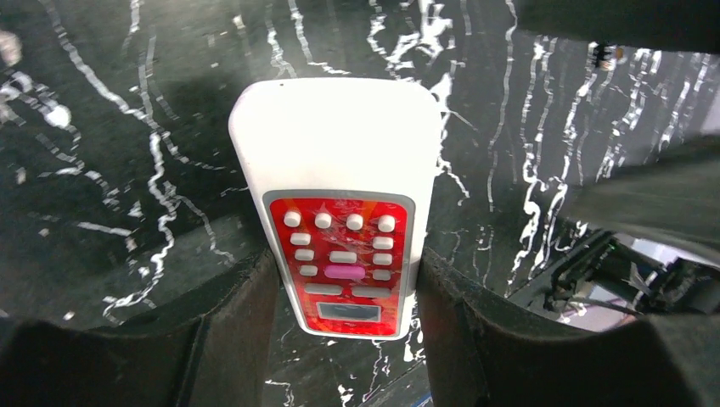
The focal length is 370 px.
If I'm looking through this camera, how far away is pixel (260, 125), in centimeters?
Close to 9 centimeters.
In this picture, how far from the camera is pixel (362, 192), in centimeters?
Estimated at 10 centimeters.
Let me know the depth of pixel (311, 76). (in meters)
Approximately 0.16 meters.
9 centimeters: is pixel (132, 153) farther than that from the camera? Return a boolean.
true
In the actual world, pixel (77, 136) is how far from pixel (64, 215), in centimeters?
About 3 centimeters, straight-line.
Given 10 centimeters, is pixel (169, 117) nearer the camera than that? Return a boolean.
false
